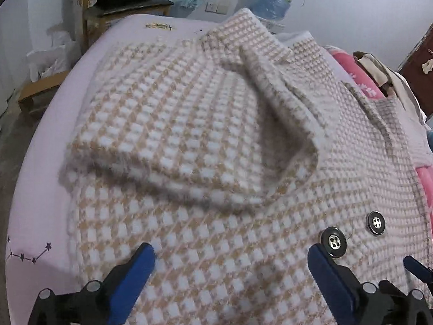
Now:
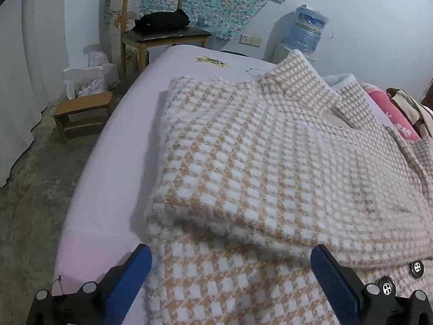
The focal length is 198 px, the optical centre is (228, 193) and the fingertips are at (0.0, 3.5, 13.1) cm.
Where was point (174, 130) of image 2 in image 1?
[95, 87]
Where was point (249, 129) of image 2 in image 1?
[168, 76]
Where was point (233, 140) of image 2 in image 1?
[148, 86]
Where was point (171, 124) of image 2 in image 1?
[96, 84]
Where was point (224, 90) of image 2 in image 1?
[154, 45]
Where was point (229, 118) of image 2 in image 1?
[149, 67]
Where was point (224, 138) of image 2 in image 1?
[137, 86]
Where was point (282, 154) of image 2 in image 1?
[201, 97]
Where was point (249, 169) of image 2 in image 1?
[157, 113]
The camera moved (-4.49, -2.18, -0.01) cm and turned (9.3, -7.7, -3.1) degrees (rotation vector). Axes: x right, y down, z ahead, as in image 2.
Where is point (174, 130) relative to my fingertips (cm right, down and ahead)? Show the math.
Same point in image 1: (95, 87)
Lens distortion: too large to triangulate
Estimated depth ≈ 14.8 cm
Right of the camera ≈ -4.3 cm
Down from the camera ≈ -5.0 cm
From the fingertips = (right, down, depth) - fingertips = (-4.3, -5.0, 14.8) - (0.0, 3.5, 13.1) = (-4.3, -8.5, 1.7) cm
Would closing now pinch that exact spot? no
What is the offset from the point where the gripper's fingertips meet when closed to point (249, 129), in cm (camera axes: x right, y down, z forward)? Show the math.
Same point in image 1: (168, 76)
Lens distortion: too large to triangulate
Estimated depth ≈ 16.6 cm
Right of the camera ≈ 1.8 cm
Down from the camera ≈ -5.6 cm
From the fingertips = (right, down, depth) - fingertips = (1.8, -5.6, 16.6) - (0.0, 3.5, 13.1) = (1.8, -9.1, 3.5) cm
Would closing now pinch that exact spot? no
